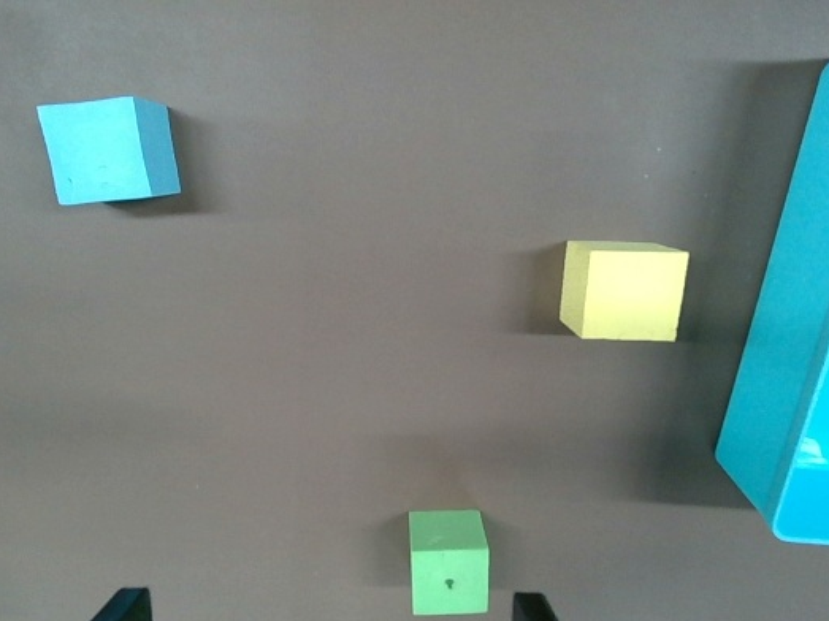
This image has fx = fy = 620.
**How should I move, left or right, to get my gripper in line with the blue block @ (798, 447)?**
right

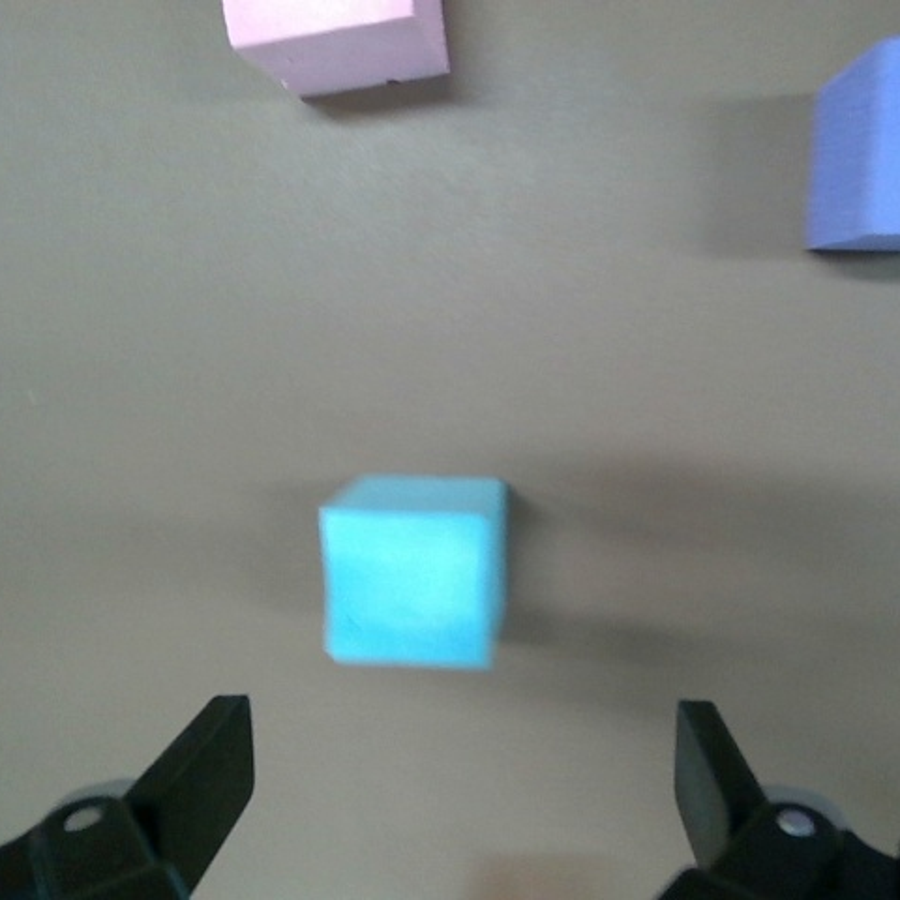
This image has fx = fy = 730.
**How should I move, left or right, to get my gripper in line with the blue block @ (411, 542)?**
left

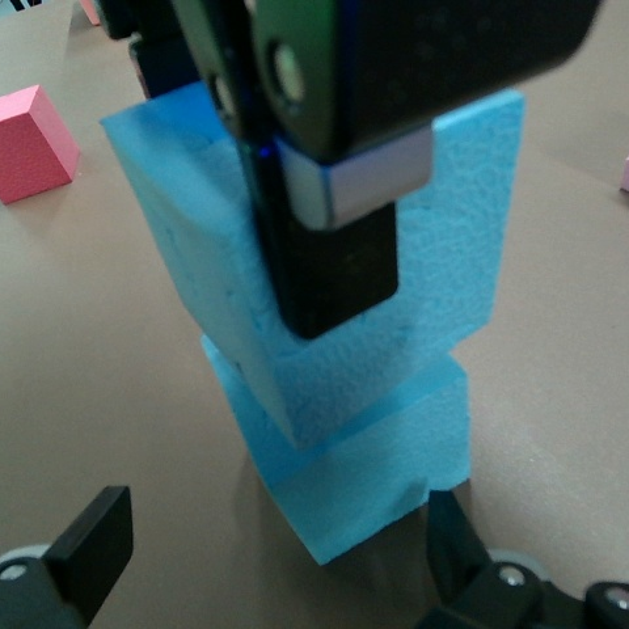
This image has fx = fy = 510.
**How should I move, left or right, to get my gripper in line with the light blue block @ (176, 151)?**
left

